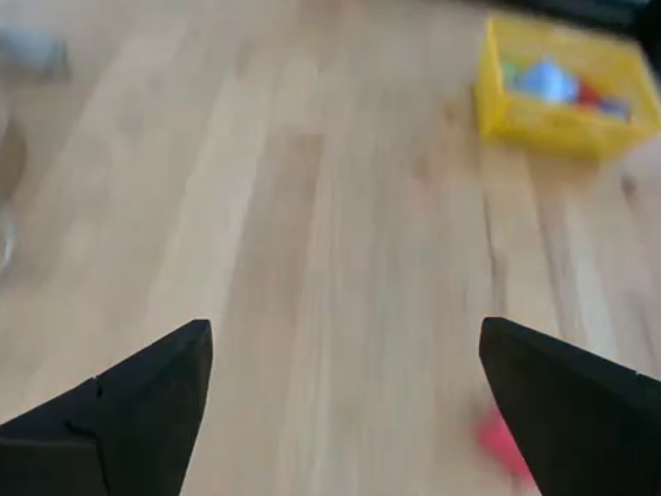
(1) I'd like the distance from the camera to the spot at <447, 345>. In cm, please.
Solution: about 30.5cm
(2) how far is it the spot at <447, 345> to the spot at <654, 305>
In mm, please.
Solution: about 184mm
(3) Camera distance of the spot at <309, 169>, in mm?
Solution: about 360mm
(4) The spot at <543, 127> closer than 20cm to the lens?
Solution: no
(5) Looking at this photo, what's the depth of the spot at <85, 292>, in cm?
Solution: about 26.9cm
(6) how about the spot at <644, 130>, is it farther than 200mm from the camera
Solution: yes
